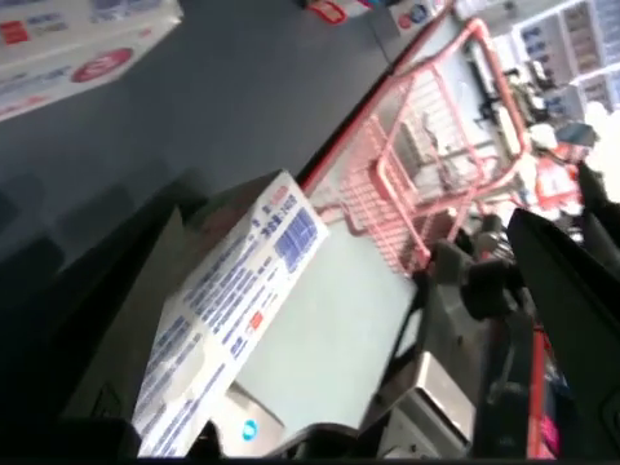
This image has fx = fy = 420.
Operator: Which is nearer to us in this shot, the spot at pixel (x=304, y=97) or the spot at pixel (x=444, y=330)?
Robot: The spot at pixel (x=304, y=97).
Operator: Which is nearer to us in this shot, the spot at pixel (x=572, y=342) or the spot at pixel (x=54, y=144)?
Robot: The spot at pixel (x=572, y=342).
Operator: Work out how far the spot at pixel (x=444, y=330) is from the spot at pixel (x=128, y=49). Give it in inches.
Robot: 22.0 inches.
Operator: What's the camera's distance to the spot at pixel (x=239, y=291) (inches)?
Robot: 6.7 inches.
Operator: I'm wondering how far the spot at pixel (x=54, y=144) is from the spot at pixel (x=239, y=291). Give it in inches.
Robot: 3.9 inches.
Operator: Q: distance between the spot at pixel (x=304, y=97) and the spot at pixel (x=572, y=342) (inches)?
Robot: 11.2 inches.
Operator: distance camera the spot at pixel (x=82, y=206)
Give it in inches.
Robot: 7.2 inches.
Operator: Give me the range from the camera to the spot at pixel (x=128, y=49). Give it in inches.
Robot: 6.7 inches.
